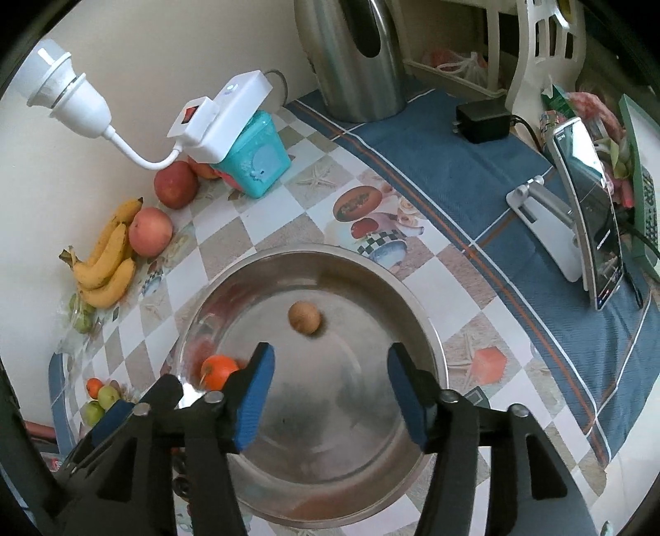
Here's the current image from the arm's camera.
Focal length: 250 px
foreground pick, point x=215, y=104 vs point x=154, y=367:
point x=215, y=104
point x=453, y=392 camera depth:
0.076 m
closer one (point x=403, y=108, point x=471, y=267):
point x=471, y=267
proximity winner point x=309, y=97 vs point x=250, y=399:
point x=250, y=399
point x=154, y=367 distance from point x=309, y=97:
0.492 m
